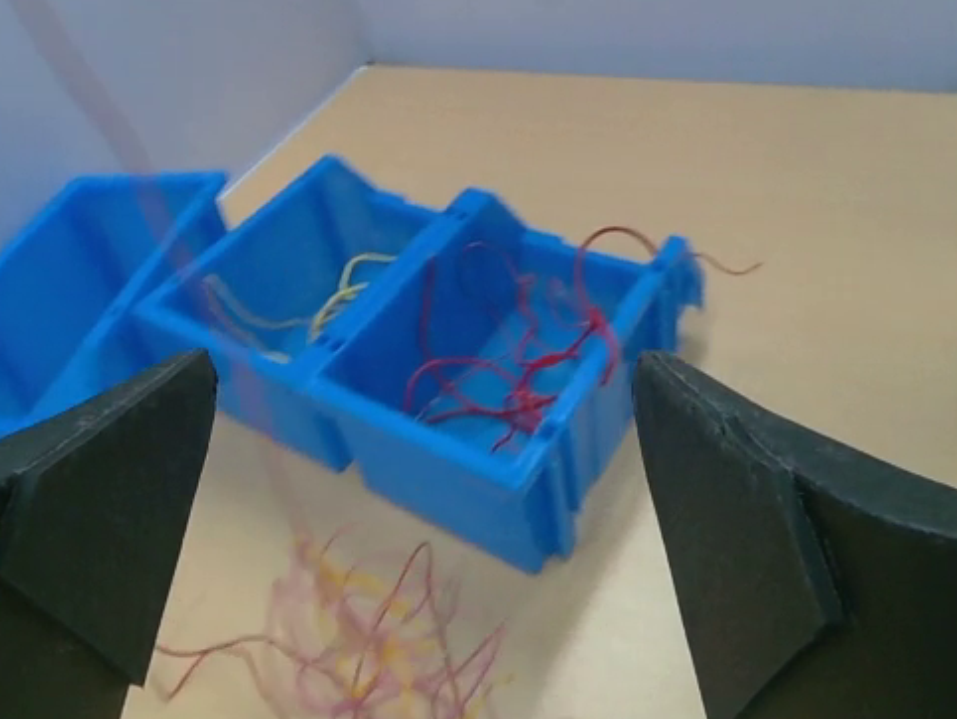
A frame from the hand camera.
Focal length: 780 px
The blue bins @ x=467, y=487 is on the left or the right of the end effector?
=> right
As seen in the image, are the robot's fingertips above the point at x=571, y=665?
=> yes
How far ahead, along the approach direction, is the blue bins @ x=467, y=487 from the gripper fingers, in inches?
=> 3.5
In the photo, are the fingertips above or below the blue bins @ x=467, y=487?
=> above
